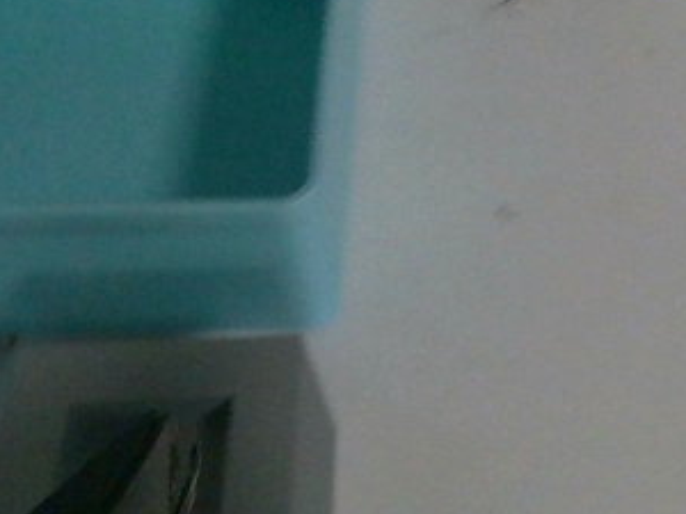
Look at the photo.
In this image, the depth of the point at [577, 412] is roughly 0.346 meters.
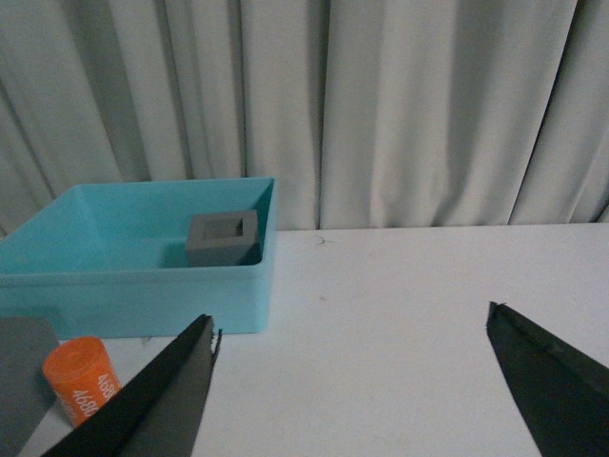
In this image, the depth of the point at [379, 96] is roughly 0.508 meters.
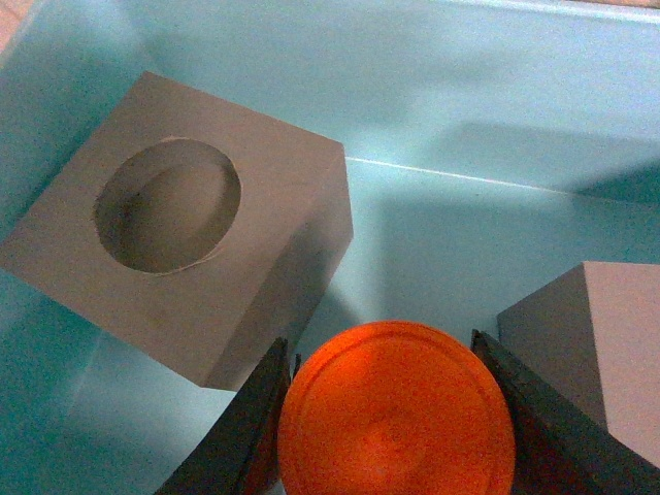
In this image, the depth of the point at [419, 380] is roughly 0.082 meters.
